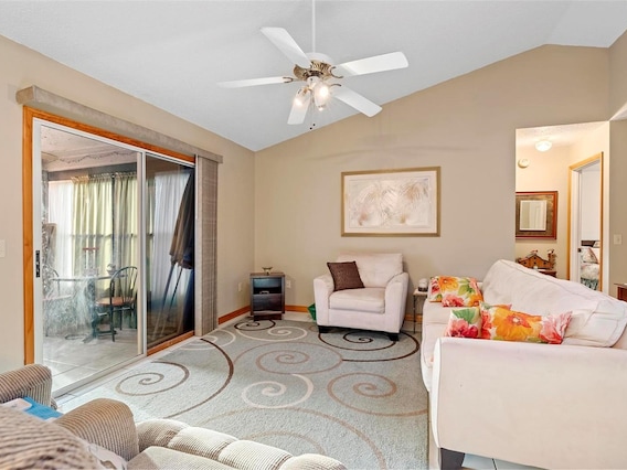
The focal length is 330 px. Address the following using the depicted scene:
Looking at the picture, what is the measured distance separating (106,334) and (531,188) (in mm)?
5908

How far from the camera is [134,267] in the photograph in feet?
10.3

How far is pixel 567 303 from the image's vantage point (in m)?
1.72

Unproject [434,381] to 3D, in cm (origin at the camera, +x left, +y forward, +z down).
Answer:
(-62, 165, 74)

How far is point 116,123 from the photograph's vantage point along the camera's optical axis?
270cm

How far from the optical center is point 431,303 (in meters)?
3.38

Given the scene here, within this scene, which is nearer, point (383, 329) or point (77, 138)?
point (77, 138)

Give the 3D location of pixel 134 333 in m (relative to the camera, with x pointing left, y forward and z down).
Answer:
(1.69, 3.15, 0.93)

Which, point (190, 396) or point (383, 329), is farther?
point (383, 329)

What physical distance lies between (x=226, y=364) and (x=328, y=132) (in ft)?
10.8

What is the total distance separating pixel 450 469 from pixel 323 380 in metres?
1.19

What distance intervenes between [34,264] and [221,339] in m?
1.91

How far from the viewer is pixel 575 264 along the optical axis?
4.69 meters

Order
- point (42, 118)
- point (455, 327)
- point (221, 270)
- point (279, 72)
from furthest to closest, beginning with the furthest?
point (221, 270), point (279, 72), point (42, 118), point (455, 327)

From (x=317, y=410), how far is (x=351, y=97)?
7.23ft

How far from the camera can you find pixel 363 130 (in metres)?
4.51

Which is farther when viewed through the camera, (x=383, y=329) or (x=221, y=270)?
(x=221, y=270)

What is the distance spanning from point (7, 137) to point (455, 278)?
3.83m

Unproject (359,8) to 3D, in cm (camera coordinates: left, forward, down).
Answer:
(-35, 250, -173)

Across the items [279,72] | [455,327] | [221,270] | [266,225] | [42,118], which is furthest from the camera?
[266,225]

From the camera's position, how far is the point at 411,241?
434cm

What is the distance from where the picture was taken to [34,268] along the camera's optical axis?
226 cm

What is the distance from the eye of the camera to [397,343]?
3.54 meters
